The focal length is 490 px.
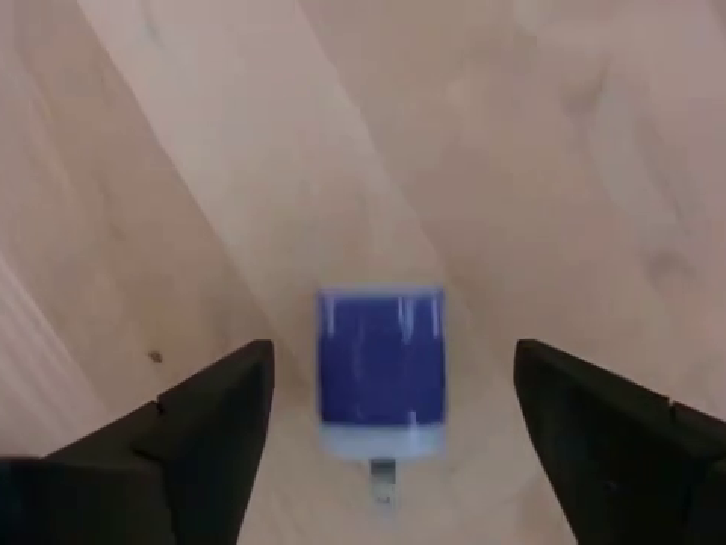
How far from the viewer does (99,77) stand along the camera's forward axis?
11.5cm

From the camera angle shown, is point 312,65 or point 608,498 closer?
point 608,498

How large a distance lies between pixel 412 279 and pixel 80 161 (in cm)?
8.6

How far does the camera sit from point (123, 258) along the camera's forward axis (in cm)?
11.8

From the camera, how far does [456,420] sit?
0.418 ft

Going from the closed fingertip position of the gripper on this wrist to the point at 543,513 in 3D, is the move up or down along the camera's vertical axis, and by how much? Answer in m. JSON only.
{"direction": "down", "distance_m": 0.045}

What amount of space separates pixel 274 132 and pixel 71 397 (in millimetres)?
83

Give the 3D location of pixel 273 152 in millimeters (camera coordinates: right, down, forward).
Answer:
(-22, -30, 120)

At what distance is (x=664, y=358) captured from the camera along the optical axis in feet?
0.431

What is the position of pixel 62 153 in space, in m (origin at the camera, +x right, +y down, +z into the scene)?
(-0.073, -0.029, 0.115)

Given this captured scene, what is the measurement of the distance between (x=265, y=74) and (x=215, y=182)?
1.14 inches

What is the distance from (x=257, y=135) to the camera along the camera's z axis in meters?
0.119

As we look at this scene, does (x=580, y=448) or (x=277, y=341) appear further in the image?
(x=277, y=341)

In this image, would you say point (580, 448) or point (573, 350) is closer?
point (580, 448)

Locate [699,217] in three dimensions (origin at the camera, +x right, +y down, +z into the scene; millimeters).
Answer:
(88, -14, 130)

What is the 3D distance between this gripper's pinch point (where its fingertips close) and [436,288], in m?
0.025

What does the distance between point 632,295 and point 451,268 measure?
49 millimetres

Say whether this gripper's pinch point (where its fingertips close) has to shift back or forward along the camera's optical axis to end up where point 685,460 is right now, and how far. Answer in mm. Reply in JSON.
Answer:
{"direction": "back", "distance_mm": 49}

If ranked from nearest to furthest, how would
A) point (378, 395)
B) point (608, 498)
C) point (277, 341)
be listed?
point (608, 498) < point (378, 395) < point (277, 341)

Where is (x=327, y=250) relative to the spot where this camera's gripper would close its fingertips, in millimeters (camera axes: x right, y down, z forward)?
(-16, -24, 13)

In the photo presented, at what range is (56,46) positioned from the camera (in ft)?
0.373

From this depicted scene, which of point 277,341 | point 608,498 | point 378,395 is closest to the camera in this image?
point 608,498

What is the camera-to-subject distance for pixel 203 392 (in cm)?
7.7

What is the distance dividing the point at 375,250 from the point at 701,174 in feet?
0.287

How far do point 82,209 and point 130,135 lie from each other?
0.071 feet

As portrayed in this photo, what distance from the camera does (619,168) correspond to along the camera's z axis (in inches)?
5.02

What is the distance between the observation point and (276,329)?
4.80 inches
